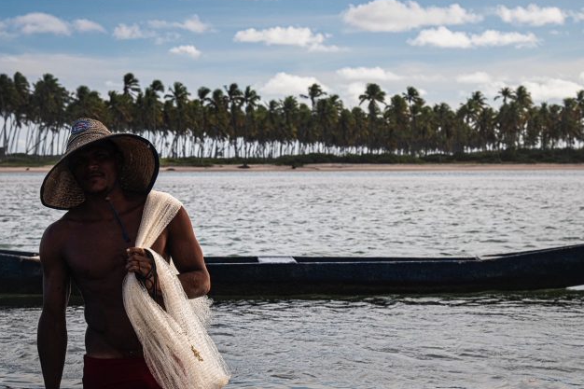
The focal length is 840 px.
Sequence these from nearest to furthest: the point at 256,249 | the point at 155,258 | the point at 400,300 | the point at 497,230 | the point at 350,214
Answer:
1. the point at 155,258
2. the point at 400,300
3. the point at 256,249
4. the point at 497,230
5. the point at 350,214

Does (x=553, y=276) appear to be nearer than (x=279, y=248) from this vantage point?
Yes

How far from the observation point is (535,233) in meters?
31.1

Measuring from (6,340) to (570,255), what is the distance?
10.1m

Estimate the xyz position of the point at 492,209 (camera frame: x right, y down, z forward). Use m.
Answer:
(10.65, 0.80, 45.58)

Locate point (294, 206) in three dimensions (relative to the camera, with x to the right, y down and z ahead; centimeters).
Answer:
(12, 70, 4854)

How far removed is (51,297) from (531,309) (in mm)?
11036

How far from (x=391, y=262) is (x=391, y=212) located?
2860cm

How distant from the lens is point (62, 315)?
4.78 metres

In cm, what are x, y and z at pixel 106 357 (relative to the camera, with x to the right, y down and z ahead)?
(-105, 93, 472)

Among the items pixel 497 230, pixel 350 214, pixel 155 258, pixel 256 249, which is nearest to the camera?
pixel 155 258

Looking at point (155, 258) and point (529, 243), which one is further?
point (529, 243)

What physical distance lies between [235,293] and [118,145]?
10.3 metres

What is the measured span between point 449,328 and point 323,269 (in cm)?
318

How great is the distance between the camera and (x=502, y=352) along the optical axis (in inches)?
423

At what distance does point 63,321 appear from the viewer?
4.83 metres

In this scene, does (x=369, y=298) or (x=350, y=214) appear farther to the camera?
(x=350, y=214)

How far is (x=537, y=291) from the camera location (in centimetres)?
1625

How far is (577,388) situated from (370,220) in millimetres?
28842

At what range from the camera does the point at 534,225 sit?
34.9 m

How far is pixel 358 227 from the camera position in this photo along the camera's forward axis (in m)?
34.0

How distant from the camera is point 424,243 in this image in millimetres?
27673

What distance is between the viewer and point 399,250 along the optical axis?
83.9 feet
